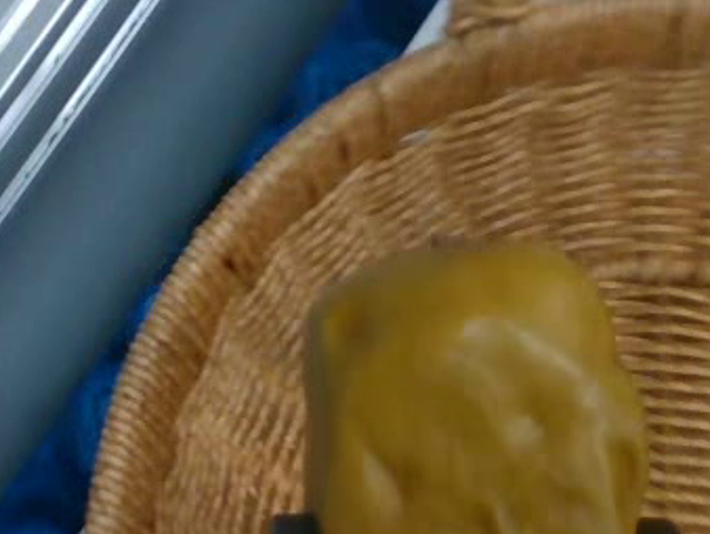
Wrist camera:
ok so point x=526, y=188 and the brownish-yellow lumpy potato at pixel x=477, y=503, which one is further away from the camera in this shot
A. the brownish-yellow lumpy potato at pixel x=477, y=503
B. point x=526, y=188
B
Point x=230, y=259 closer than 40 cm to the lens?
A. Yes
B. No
A
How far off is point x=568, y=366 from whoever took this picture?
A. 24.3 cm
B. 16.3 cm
B
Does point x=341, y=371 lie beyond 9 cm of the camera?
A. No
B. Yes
B
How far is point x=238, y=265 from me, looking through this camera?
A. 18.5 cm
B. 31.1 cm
B
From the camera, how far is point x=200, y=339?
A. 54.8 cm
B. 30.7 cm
B
